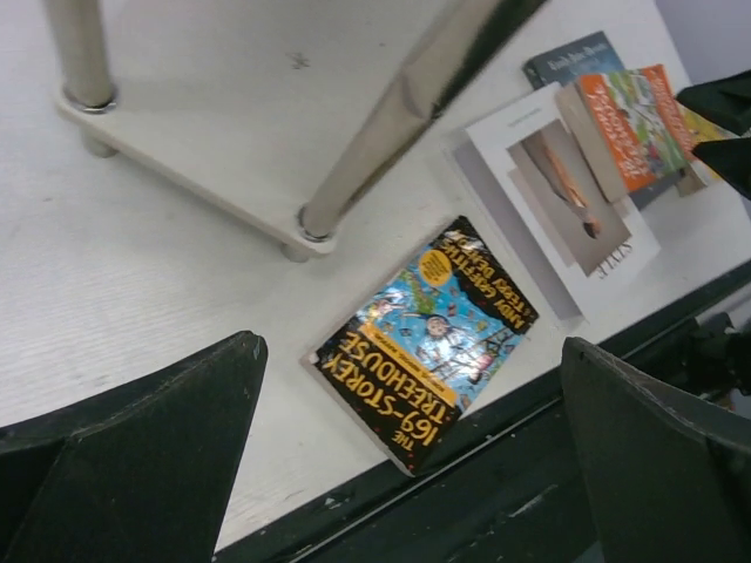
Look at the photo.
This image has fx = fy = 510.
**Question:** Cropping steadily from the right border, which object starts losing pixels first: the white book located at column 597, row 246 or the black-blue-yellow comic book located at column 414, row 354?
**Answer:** the white book

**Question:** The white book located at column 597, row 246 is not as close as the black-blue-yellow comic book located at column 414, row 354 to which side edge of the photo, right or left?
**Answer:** left

